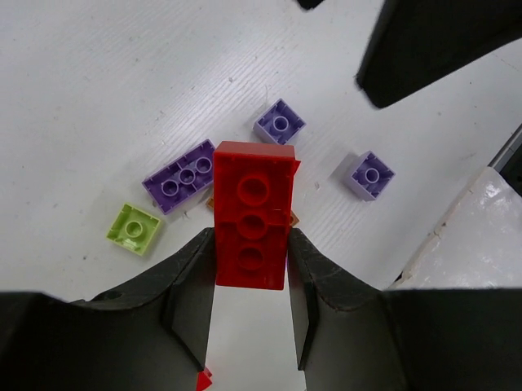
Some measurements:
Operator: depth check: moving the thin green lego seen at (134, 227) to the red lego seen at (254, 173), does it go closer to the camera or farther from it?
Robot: closer
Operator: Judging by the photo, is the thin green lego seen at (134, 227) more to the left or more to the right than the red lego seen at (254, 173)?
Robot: left
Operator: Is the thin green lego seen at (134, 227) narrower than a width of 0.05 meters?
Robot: Yes.
